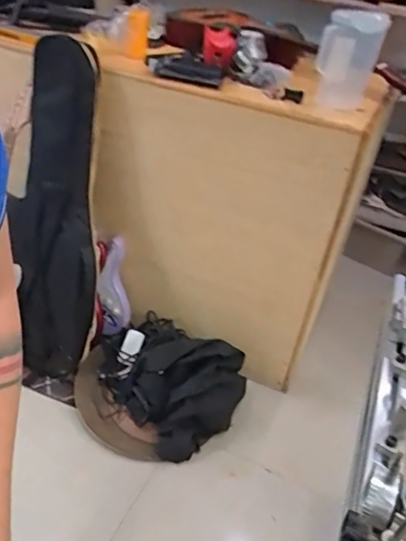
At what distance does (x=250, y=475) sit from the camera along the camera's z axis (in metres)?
1.548

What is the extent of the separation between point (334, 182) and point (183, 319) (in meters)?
0.694

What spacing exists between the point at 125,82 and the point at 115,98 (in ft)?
0.215

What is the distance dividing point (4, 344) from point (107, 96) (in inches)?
50.09

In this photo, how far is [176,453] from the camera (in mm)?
1562

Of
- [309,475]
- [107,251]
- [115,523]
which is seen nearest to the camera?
[115,523]

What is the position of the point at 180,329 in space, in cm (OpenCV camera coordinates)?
(-8.1, 21.2, 186.5)

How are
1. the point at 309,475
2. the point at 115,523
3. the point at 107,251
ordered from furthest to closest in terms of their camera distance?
the point at 107,251, the point at 309,475, the point at 115,523

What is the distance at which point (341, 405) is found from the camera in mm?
1841

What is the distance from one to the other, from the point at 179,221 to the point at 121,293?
0.408m

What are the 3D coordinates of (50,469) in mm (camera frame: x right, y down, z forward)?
(-443, 580, 1469)

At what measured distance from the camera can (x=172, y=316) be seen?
1856 mm

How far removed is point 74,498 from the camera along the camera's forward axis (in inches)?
56.13

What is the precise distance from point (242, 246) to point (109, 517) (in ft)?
2.853

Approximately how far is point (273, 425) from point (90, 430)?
585mm

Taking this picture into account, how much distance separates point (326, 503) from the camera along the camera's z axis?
57.99 inches

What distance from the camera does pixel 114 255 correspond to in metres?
1.820

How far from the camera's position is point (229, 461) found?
157.3 centimetres

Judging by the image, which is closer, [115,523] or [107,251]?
[115,523]

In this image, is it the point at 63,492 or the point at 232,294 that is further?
the point at 232,294

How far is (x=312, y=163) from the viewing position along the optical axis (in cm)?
144.0

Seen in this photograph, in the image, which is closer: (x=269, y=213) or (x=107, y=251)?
(x=269, y=213)

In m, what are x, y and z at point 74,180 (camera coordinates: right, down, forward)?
(-0.390, -0.272, 1.570)
